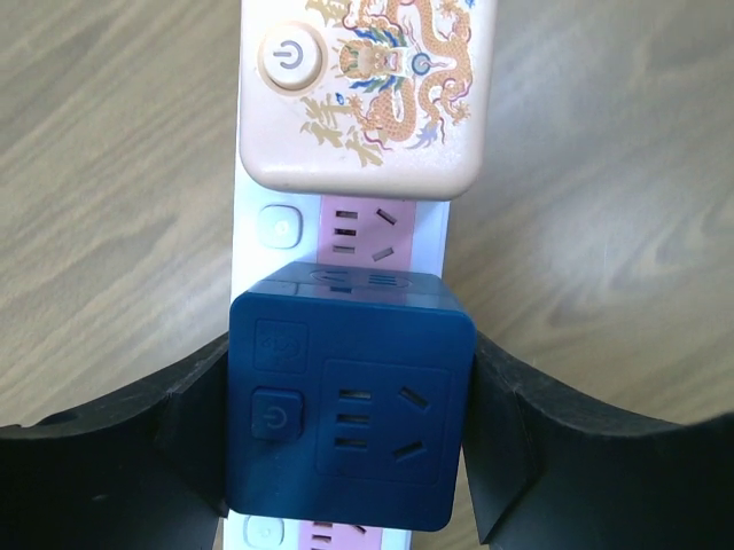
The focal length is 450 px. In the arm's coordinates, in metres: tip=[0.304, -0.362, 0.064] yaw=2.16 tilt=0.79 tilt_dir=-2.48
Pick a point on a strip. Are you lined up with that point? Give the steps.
Strip: at (358, 229)
Spot straight below the gripper: (352, 330)
Gap right in the picture ≈ 0.001 m
Gap up in the picture ≈ 0.033 m
Picture right, in the arm's axes = (cos(yaw), sin(yaw)) = (cos(2.16), sin(2.16)) = (-0.556, 0.831)
Picture up, in the arm's axes = (-sin(yaw), cos(yaw)) = (-0.831, -0.556)
Move = gap right × picture right + gap up × picture up = 0.001 × (-0.556, 0.831) + 0.033 × (-0.831, -0.556) = (-0.028, -0.018) m
New position = tip + move = (0.304, -0.362) + (-0.028, -0.018) = (0.276, -0.380) m
Length of the move = √((-0.028)² + (-0.018)²) = 0.033 m
Lined up (within 0.02 m)? 0.033 ≥ 0.02, so no
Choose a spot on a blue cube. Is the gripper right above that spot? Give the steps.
Blue cube: at (344, 390)
Spot straight below the gripper: (352, 330)
Gap right in the picture ≈ 0.003 m
Gap up in the picture ≈ -0.006 m
Picture right, in the arm's axes = (cos(yaw), sin(yaw)) = (cos(2.16), sin(2.16)) = (-0.556, 0.831)
Picture up, in the arm's axes = (-sin(yaw), cos(yaw)) = (-0.831, -0.556)
Move = gap right × picture right + gap up × picture up = 0.003 × (-0.556, 0.831) + (-0.006) × (-0.831, -0.556) = (0.003, 0.006) m
New position = tip + move = (0.304, -0.362) + (0.003, 0.006) = (0.307, -0.356) m
Length of the move = √(0.003² + 0.006²) = 0.007 m
Lined up (within 0.02 m)? 0.007 < 0.02, so yes
